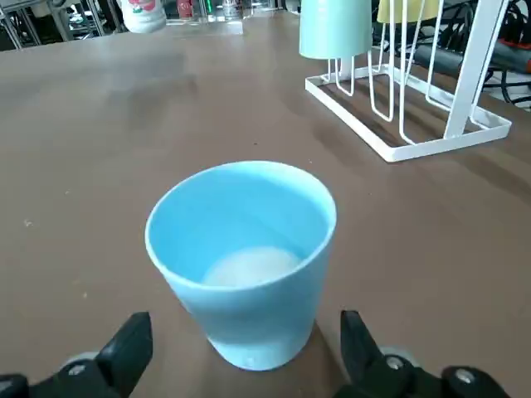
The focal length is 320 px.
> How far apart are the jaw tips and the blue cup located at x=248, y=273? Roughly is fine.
Roughly 0.02 metres
